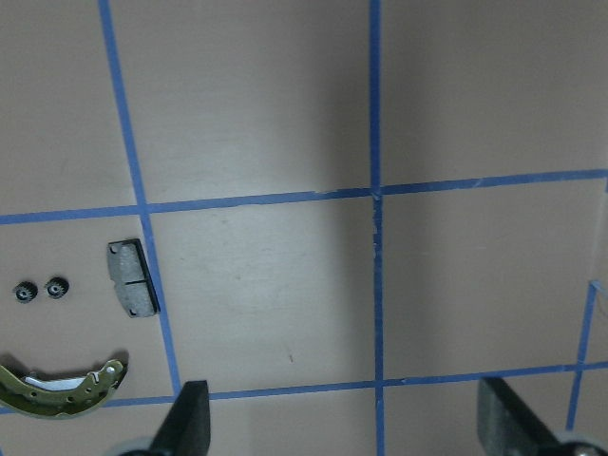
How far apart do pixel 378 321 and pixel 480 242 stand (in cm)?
14.1

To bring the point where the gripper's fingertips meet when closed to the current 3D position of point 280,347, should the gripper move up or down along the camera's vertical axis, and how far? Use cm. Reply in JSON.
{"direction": "down", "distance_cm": 8.0}

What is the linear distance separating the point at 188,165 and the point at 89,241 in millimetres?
136

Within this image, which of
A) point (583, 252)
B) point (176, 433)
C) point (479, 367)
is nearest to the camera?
point (176, 433)

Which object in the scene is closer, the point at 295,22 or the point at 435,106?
the point at 295,22

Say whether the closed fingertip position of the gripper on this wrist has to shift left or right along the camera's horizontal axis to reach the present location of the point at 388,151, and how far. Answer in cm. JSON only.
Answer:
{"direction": "right", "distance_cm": 6.7}

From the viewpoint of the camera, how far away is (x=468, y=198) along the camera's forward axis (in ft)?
1.490

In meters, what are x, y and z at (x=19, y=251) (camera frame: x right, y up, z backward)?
(-0.304, -0.025, -0.462)

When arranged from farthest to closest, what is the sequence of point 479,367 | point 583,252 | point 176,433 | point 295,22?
point 479,367 > point 583,252 > point 295,22 > point 176,433

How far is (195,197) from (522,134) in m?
0.333

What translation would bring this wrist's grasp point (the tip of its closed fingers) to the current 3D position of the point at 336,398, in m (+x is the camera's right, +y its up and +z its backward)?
(0.023, -0.150, -0.373)

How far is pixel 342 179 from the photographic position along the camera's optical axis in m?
0.444

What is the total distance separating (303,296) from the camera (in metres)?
0.488

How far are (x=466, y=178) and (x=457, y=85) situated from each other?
92 millimetres

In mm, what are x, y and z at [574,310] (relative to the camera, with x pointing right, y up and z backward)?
(304, -95, -501)

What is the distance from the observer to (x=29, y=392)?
50.0 cm

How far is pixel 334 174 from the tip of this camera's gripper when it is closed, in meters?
0.304

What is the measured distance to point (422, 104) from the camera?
422 mm

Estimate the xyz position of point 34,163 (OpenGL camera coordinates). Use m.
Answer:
(-0.270, 0.063, -0.432)

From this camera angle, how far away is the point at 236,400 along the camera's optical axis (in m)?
0.532

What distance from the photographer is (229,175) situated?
44.0 centimetres

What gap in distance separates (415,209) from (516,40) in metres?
0.182

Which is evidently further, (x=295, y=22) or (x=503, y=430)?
(x=295, y=22)

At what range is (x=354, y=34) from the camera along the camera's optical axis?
400 mm

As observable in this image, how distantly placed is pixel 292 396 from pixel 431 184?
299 mm

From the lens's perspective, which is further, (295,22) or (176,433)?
(295,22)

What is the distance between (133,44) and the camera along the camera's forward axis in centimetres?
39.8
